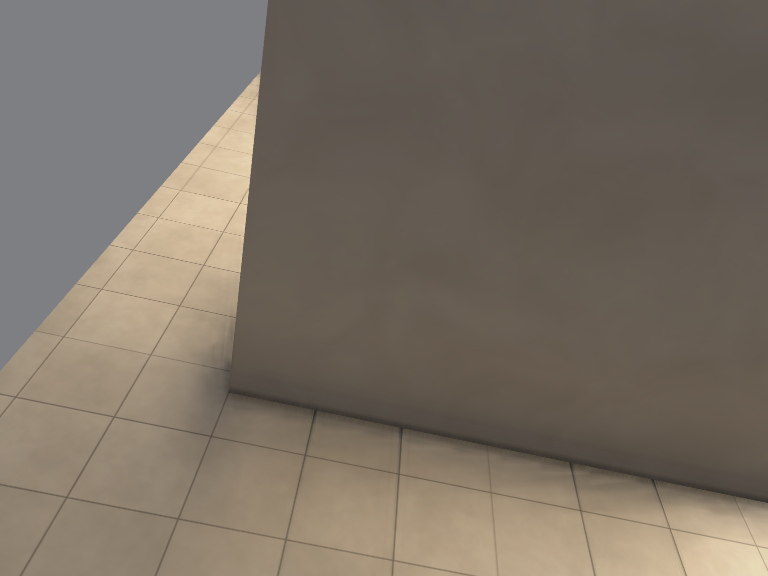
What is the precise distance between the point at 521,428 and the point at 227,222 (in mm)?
1695

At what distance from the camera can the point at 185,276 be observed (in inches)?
103.60

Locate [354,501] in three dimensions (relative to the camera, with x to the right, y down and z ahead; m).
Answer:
(-0.088, 0.635, 1.904)

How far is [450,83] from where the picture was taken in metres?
1.540

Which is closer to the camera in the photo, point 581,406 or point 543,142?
point 543,142

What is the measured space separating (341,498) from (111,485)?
647 millimetres

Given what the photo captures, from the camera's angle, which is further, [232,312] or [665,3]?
[232,312]

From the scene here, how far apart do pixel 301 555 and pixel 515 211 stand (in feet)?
3.575

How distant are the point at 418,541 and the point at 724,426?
1072 millimetres

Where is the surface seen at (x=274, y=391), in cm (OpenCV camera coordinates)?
(-36.6, 34.6, 213.8)

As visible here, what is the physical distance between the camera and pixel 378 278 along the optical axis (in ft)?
6.108

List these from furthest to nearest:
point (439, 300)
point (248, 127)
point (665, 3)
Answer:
point (248, 127) → point (439, 300) → point (665, 3)

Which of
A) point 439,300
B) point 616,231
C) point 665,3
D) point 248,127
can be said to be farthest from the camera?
point 248,127

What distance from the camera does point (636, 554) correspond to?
1.961m

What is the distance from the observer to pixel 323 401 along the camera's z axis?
2.147 meters

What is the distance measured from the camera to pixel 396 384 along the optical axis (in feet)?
6.831

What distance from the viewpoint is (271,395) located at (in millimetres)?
2149

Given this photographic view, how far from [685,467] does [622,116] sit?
1.297 m

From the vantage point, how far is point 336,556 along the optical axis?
5.727 ft

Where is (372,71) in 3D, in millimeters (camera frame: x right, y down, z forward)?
(-28, -520, 1538)

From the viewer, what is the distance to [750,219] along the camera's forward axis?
1.677 metres

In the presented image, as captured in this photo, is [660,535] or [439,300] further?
[660,535]

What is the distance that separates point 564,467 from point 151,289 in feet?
5.515
